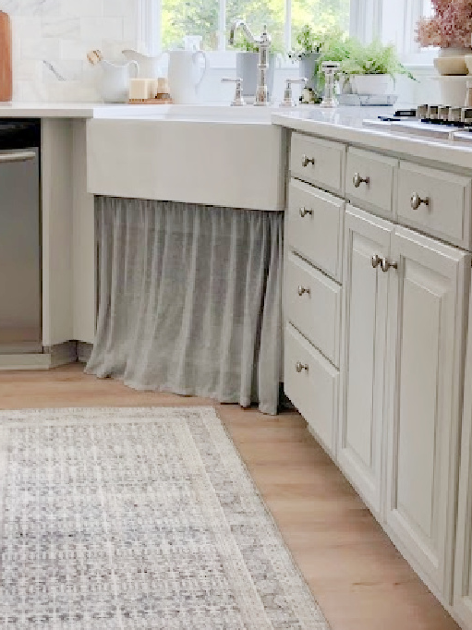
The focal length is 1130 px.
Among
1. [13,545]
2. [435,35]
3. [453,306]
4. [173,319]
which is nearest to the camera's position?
[453,306]

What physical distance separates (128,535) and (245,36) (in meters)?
2.18

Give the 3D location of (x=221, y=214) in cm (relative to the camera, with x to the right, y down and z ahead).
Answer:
(-5, -30, 342)

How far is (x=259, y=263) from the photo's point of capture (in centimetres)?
337

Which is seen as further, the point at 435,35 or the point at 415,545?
the point at 435,35

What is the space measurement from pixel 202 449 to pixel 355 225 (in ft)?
2.79

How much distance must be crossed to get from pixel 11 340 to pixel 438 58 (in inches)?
70.5

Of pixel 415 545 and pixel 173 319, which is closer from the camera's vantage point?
pixel 415 545

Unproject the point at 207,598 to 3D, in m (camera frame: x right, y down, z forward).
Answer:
(-0.06, 0.54, 2.20)

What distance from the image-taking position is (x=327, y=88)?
376 centimetres

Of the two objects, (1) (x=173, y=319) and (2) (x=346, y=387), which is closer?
(2) (x=346, y=387)

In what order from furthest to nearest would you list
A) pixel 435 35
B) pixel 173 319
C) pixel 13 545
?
1. pixel 173 319
2. pixel 435 35
3. pixel 13 545

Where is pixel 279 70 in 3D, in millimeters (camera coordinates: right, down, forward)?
(162, -921, 4285)

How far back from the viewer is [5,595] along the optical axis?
2.17 m

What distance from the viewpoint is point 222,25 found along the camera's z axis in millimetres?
4408

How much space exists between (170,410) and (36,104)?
1.33 m

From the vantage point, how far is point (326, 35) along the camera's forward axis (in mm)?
4012

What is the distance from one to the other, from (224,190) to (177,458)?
33.0 inches

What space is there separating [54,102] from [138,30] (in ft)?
1.37

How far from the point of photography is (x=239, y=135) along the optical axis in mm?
3283

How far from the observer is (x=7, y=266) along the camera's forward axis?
3739 mm

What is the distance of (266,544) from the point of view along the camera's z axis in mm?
2455

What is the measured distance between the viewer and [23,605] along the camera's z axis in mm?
2127
